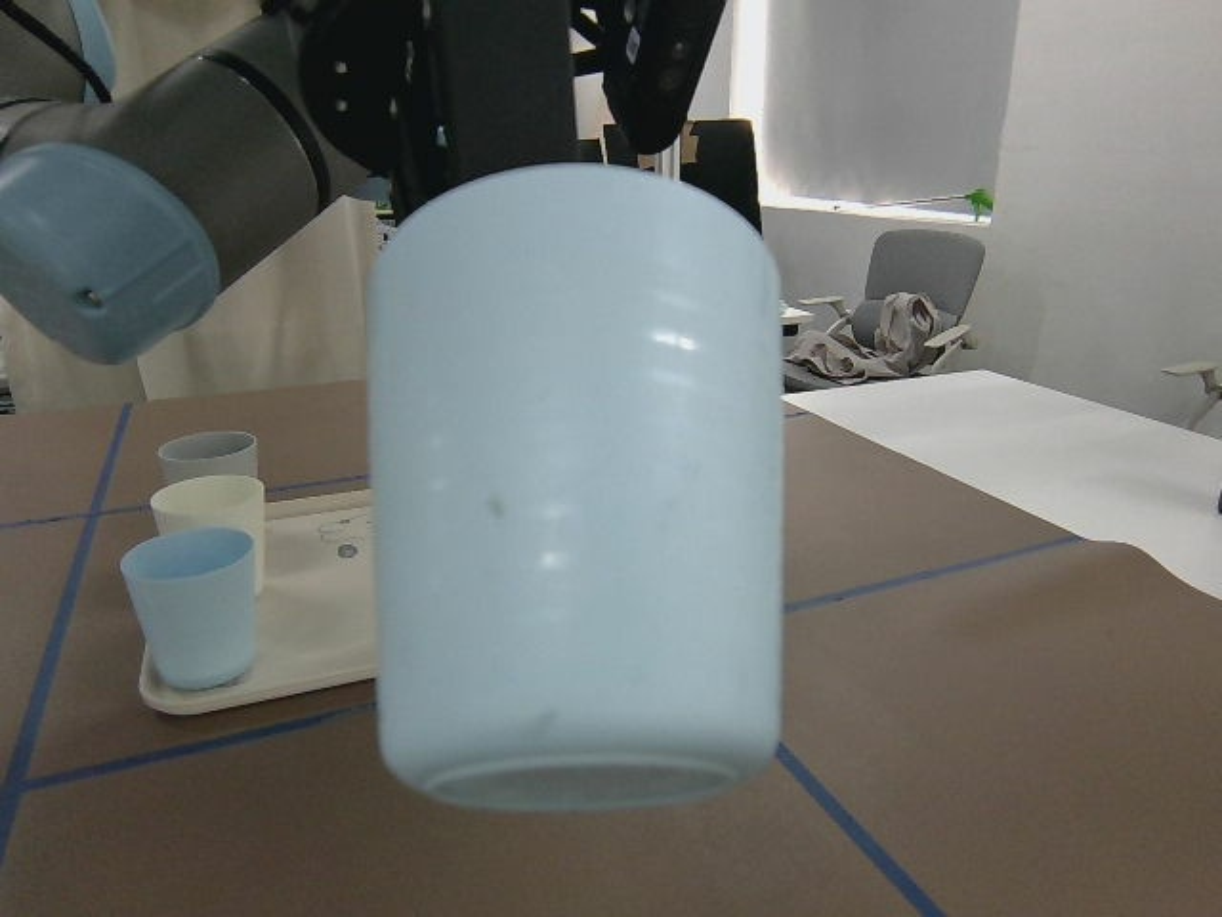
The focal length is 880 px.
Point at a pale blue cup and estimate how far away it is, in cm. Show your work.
Location: (184, 629)
Edge pixels: (185, 531), (196, 689)
Size in pixels = sqrt((196 - 185)**2 + (689 - 531)**2) = 158 px
True size ~ 10.2 cm
Depth = focal length * true size / size in pixels = 880 * 10.2 / 158 = 56.8 cm
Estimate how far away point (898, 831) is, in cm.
44.4
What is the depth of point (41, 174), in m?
0.31
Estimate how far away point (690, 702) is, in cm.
14.0
